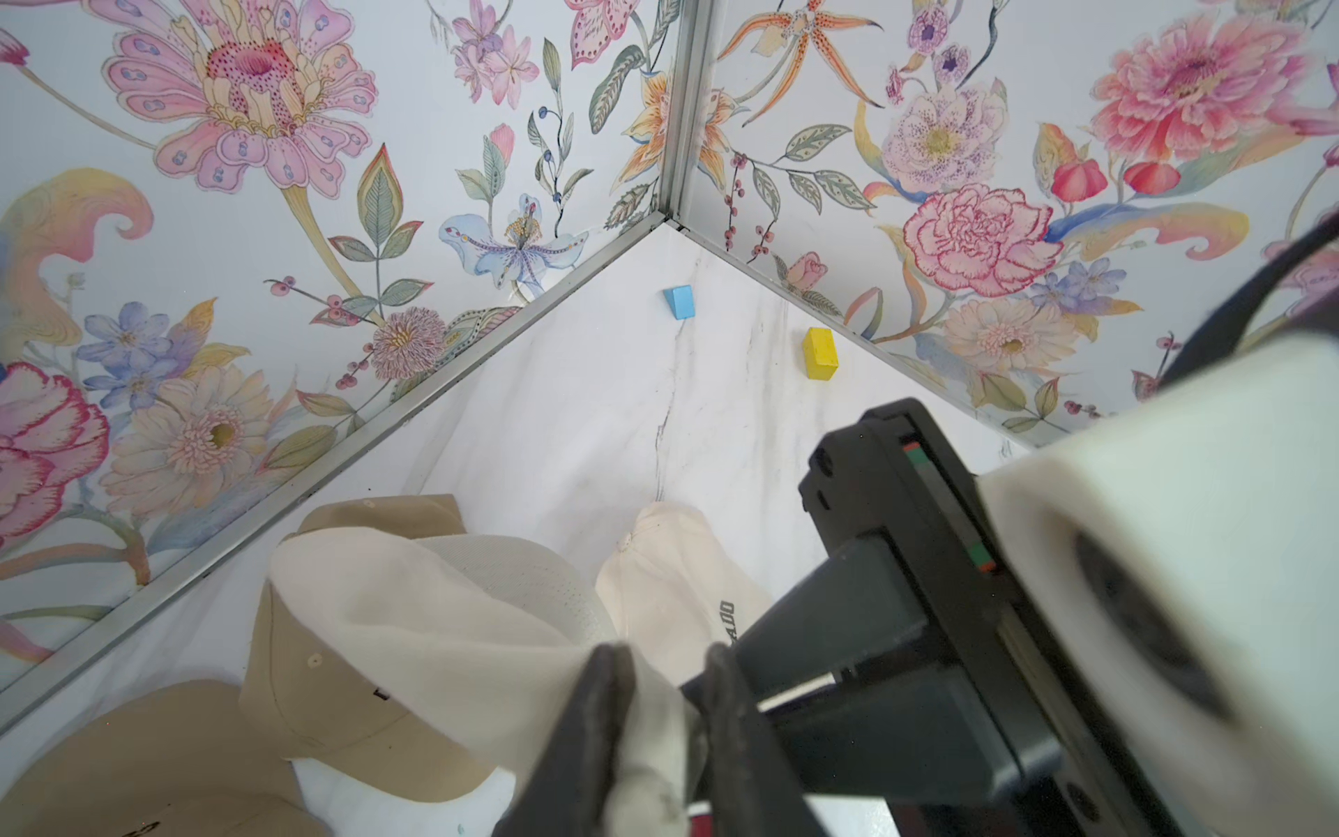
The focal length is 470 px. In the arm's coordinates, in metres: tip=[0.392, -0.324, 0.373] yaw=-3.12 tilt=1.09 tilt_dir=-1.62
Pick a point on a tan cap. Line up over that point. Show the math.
Tan cap: at (169, 768)
Where the gripper would land: (663, 674)
Error right in the picture ≈ -0.302 m
Error up in the picture ≈ -0.015 m
Picture right, in the arm's axes = (cos(yaw), sin(yaw)) = (cos(-3.12), sin(-3.12)) = (-1.000, -0.022)
Picture up, in the arm's axes = (-sin(yaw), cos(yaw)) = (0.022, -1.000)
Move = error right × picture right + error up × picture up = -0.302 × (-1.000, -0.022) + (-0.015) × (0.022, -1.000) = (0.302, 0.022) m
New position = tip + move = (0.392, -0.324) + (0.302, 0.022) = (0.694, -0.302) m
Distance to move = √(0.302² + 0.022²) = 0.303 m
Lined up already (within 0.02 m)? 0.303 ≥ 0.02, so no
